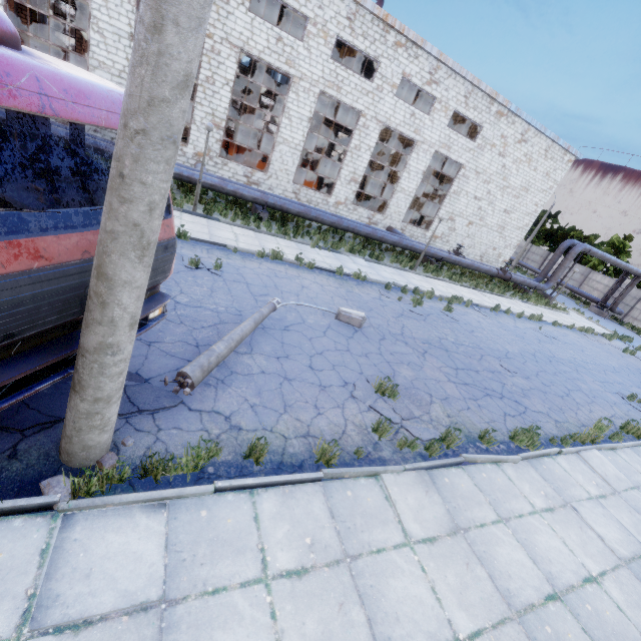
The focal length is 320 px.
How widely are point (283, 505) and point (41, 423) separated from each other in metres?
3.11

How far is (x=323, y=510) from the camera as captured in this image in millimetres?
4250

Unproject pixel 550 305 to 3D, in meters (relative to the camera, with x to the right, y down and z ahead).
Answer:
(18.49, -1.17, 25.78)

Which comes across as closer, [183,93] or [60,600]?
[183,93]

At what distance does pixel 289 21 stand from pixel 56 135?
1842cm

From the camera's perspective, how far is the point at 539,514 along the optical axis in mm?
5621

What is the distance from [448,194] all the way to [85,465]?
26.6m

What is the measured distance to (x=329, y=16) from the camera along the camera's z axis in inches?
645

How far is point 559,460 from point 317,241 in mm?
12639

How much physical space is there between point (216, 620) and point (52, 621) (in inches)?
51.3

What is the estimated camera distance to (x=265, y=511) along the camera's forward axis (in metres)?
3.97

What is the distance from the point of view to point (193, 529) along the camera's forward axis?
3527mm

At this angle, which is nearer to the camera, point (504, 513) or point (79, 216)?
point (79, 216)

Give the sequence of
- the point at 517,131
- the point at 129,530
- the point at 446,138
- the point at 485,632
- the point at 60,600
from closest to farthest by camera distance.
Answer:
the point at 60,600
the point at 129,530
the point at 485,632
the point at 446,138
the point at 517,131

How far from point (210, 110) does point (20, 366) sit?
18324 millimetres

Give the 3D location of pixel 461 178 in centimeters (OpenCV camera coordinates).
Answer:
(1052, -1060, 2397)

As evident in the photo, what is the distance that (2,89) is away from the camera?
234 centimetres

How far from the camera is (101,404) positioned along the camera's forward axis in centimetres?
329

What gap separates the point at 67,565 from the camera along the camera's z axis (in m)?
2.89

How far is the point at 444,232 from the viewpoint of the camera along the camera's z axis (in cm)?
2616

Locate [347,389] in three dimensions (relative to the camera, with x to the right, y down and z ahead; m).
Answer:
(0.56, 1.44, 6.75)

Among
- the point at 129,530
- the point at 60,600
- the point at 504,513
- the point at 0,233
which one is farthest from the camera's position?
the point at 504,513

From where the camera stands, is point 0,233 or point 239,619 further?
point 239,619
